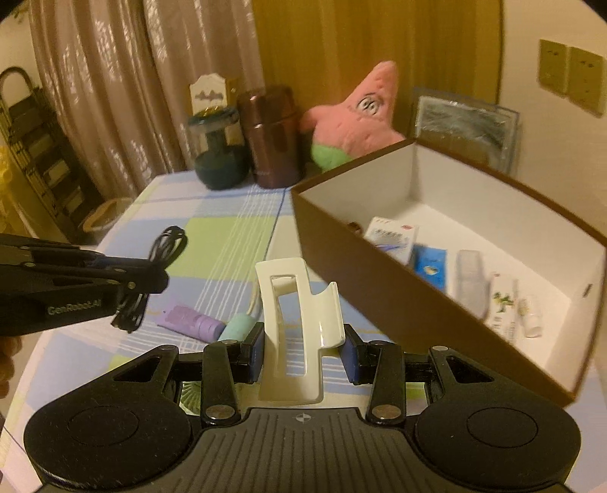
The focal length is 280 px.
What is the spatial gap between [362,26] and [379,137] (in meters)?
0.234

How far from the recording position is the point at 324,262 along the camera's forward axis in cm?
33.1

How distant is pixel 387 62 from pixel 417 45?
0.097 m

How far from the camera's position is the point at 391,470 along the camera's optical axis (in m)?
0.040

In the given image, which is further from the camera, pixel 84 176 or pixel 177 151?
pixel 84 176

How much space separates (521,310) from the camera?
0.265 m

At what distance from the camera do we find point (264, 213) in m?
0.493

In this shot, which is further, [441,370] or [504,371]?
[504,371]

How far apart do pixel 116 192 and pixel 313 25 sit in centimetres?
197.9

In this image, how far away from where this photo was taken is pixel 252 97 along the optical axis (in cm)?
44.0

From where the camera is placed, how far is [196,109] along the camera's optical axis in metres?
1.081

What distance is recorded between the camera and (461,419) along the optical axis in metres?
0.050

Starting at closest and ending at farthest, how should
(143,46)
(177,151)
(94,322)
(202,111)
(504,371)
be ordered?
(504,371)
(94,322)
(202,111)
(143,46)
(177,151)

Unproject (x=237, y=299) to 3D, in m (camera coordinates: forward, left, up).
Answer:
(0.365, 0.085, -0.048)

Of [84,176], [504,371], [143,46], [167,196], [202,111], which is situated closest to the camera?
[504,371]

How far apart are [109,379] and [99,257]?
14.4cm

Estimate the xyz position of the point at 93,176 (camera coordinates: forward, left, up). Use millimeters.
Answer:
(1665, 1593, 661)

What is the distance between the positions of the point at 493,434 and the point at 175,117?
172.6cm

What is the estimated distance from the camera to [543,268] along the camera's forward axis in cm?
29.8

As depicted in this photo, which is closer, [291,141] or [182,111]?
[291,141]

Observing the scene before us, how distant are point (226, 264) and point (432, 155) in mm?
359

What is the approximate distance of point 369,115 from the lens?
0.436 meters

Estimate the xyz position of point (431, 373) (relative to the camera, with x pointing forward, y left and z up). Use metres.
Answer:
(0.080, -0.042, -0.035)
